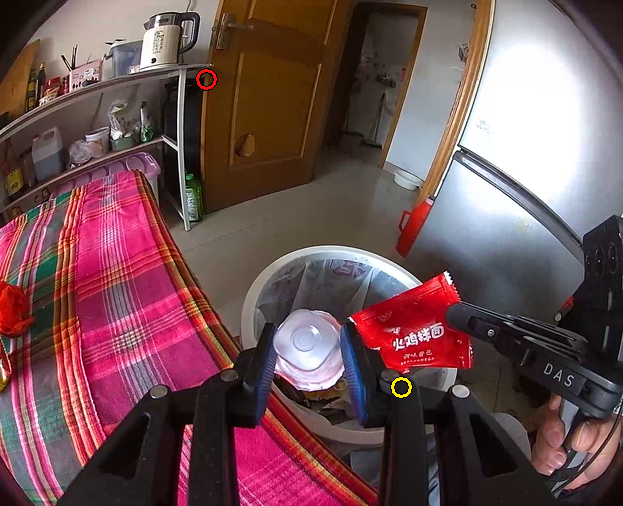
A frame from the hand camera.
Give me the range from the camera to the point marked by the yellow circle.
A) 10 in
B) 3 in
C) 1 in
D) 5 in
B) 3 in
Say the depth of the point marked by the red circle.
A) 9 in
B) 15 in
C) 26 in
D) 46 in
C) 26 in
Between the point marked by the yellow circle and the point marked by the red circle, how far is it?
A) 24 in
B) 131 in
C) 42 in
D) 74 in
C) 42 in
